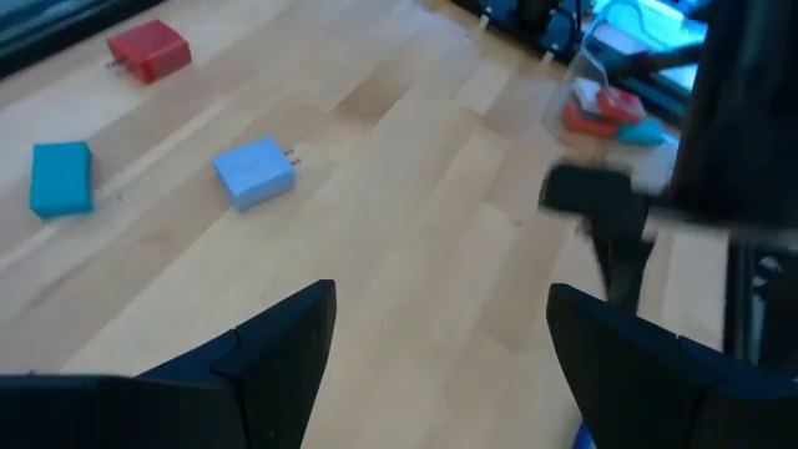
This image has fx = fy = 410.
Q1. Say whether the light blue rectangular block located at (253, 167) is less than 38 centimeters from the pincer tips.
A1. Yes

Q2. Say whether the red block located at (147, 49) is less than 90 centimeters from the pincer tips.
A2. Yes

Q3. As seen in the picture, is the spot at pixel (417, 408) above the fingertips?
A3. No

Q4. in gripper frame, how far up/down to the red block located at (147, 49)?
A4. 8.7 centimeters up

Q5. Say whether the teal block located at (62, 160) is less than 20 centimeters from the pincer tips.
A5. No

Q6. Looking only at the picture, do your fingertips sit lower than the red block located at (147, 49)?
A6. Yes

